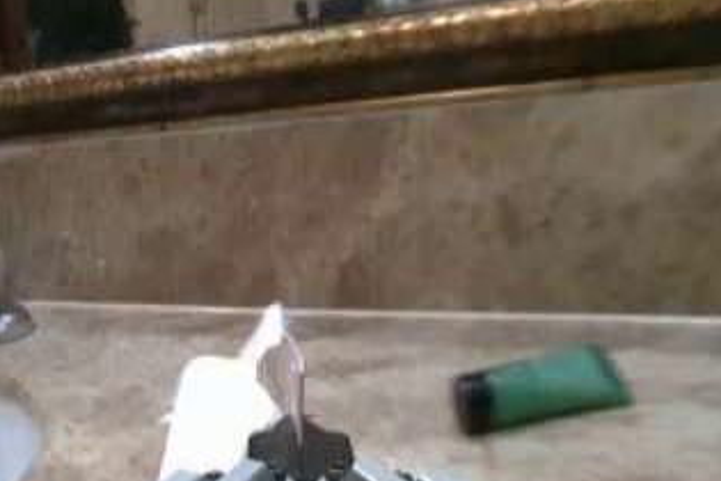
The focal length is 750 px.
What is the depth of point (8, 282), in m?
0.762
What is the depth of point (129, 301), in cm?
70.5
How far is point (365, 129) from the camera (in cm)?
58.6
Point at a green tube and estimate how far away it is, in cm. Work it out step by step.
Pixel: (575, 379)
Endpoints: (457, 404), (616, 373)
Apparent size = √((616 - 457)² + (404 - 373)²) = 162 px
Real size ≈ 9.5 cm
Depth = focal length × real size / apparent size = 750 × 9.5 / 162 = 44.0 cm
